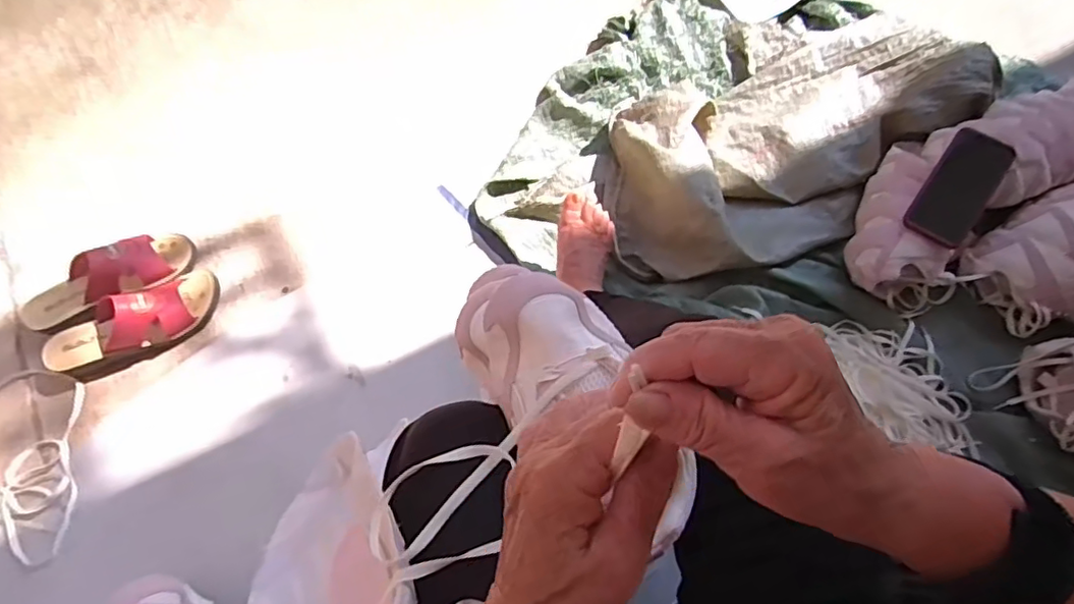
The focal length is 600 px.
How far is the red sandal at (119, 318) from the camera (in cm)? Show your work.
Edge pixels: (42, 363), (220, 289)
Real size ≈ 26.8 cm
Size in the image = √((220 - 42)² + (363 - 289)²) = 193 px
Distance = focal length · real size / size in the image = 600 · 26.8 / 193 = 83.3 cm
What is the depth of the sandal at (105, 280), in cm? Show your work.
Edge pixels: (18, 315), (191, 241)
Real size ≈ 27.3 cm
Size in the image = √((191 - 18)² + (315 - 241)²) = 188 px
Distance = focal length · real size / size in the image = 600 · 27.3 / 188 = 87.1 cm
